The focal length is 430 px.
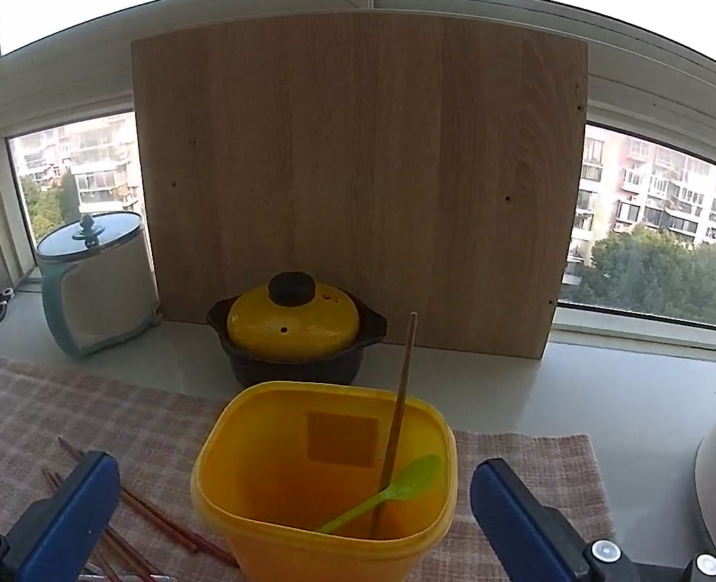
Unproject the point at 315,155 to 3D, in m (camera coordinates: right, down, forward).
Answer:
(-0.046, -0.158, 0.482)

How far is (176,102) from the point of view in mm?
466

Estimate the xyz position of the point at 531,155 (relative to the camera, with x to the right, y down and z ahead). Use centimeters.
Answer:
(20.3, -15.6, 45.2)

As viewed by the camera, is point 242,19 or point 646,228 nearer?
point 242,19

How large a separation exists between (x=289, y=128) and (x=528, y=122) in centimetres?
27.4

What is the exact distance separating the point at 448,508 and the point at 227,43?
19.89 inches

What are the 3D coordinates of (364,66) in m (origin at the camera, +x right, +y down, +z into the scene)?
(0.016, -0.248, 0.434)

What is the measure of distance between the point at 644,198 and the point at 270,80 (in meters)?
0.547

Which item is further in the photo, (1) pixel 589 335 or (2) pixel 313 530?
(1) pixel 589 335

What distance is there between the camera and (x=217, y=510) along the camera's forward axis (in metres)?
0.188

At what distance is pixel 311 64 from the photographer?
43.7 centimetres

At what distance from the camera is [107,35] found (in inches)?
17.81

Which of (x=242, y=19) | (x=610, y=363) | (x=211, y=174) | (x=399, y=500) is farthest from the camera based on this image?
(x=610, y=363)

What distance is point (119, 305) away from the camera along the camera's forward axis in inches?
20.39

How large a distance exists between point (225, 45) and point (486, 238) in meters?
0.382

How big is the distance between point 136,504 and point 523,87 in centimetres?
57.9

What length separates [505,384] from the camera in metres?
0.509

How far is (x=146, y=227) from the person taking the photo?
552 millimetres

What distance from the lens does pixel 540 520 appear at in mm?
78

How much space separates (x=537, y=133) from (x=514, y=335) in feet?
0.845

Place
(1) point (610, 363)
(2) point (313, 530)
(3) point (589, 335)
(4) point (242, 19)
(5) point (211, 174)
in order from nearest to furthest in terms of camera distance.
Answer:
(2) point (313, 530)
(4) point (242, 19)
(5) point (211, 174)
(1) point (610, 363)
(3) point (589, 335)

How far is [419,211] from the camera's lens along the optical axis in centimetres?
49.7

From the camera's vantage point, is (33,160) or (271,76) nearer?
(271,76)
